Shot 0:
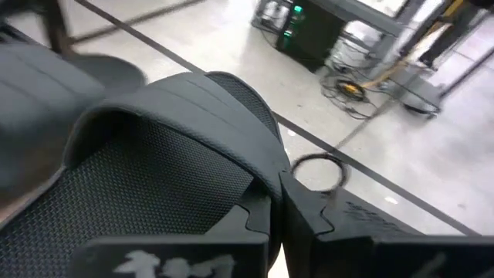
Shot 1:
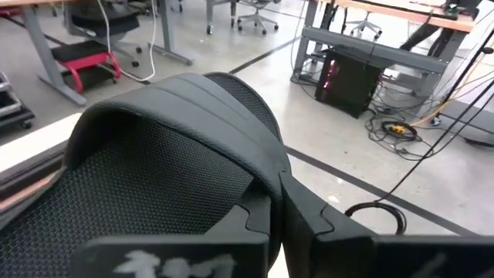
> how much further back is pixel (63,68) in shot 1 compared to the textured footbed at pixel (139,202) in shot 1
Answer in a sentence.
Taking the textured footbed at pixel (139,202) in shot 1 as the reference, pixel (63,68) in shot 1 is farther away by 207 cm.
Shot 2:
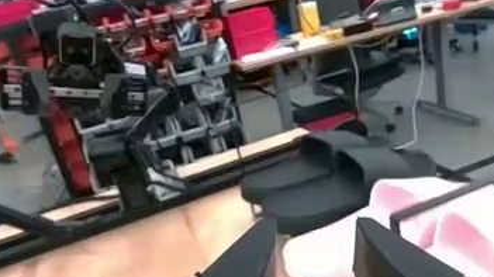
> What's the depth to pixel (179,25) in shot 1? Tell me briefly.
Pixel (179,25) in shot 1 sits 367 cm from the camera.
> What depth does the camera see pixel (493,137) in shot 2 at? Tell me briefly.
Pixel (493,137) in shot 2 sits 271 cm from the camera.
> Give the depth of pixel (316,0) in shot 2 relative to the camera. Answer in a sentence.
Relative to the camera, pixel (316,0) in shot 2 sits at a depth of 290 cm.
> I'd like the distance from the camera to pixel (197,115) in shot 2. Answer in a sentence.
Pixel (197,115) in shot 2 lies at roughly 264 cm from the camera.
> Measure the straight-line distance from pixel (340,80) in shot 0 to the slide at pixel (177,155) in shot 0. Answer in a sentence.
The real-world distance between pixel (340,80) in shot 0 and the slide at pixel (177,155) in shot 0 is approximately 231 cm.
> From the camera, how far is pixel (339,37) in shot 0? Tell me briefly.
Pixel (339,37) in shot 0 is at a depth of 196 cm.
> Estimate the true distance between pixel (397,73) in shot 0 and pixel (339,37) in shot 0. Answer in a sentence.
The 3D distance between pixel (397,73) in shot 0 and pixel (339,37) in shot 0 comes to 85 cm.
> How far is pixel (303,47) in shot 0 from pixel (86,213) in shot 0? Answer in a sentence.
The segment joining pixel (303,47) in shot 0 and pixel (86,213) in shot 0 has a length of 225 cm.
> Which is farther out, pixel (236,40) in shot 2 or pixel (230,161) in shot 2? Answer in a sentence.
Of pixel (236,40) in shot 2 and pixel (230,161) in shot 2, the more distant from the viewpoint is pixel (236,40) in shot 2.
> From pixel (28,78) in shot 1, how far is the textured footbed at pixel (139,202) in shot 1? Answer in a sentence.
The straight-line distance between pixel (28,78) in shot 1 and the textured footbed at pixel (139,202) in shot 1 is 294 cm.
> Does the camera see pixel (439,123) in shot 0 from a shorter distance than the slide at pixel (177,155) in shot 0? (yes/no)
no
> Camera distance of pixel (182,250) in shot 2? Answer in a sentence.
The z-distance from the camera to pixel (182,250) in shot 2 is 68 cm.
